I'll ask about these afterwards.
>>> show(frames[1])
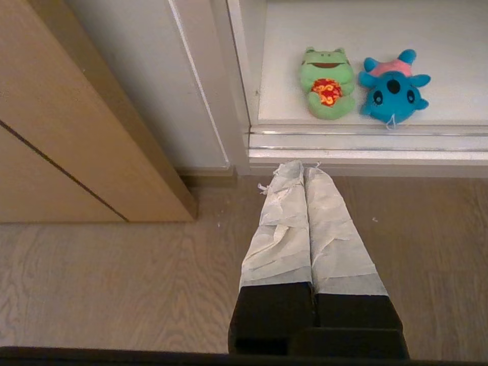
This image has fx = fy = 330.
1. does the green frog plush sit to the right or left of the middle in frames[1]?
right
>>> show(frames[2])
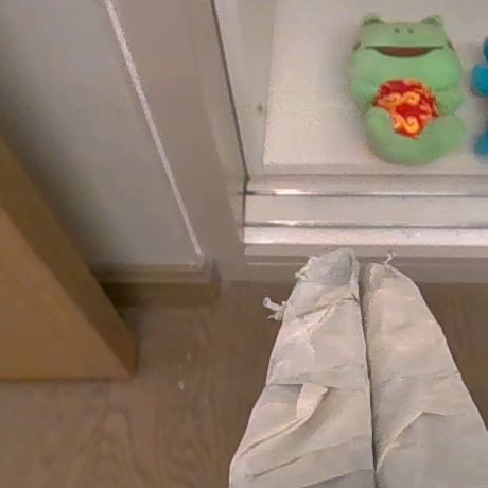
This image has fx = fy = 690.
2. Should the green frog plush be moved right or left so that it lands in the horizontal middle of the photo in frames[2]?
left
